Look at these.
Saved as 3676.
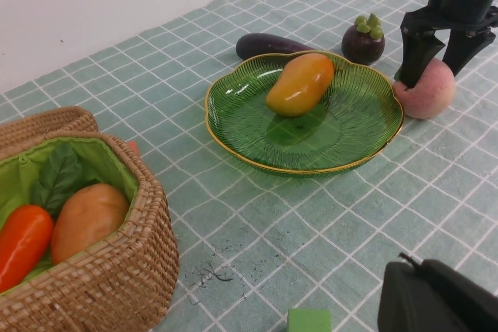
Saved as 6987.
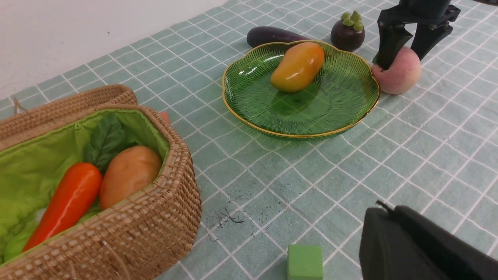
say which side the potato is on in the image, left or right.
left
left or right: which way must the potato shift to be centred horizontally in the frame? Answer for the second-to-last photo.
right
